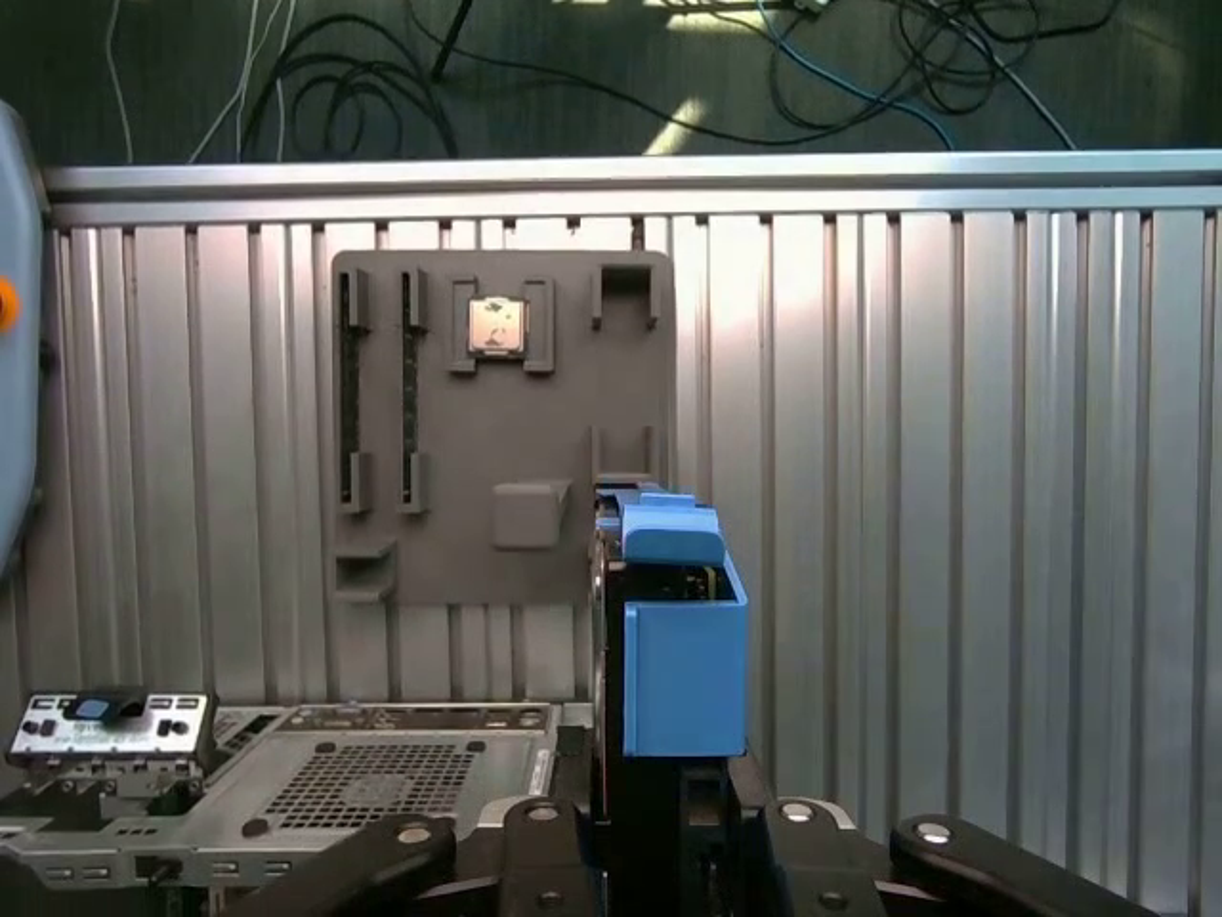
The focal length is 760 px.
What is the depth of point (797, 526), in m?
0.472
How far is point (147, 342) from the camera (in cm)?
46.4
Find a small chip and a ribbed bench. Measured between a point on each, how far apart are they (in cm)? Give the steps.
Small chip: pixel (501, 325), depth: about 44.7 cm
Ribbed bench: pixel (955, 480), depth: about 47.1 cm
Offset in the image plane: about 29.5 cm
Depth offset = 47.1 - 44.7 = 2.4 cm
Distance = sqrt(offset in the image plane^2 + depth offset^2) = sqrt(29.5^2 + 2.4^2) = 29.6 cm
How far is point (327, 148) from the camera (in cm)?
127.4
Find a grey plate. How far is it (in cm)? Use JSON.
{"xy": [442, 518], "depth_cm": 46.4}
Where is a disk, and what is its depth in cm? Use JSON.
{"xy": [678, 640], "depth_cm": 11.7}
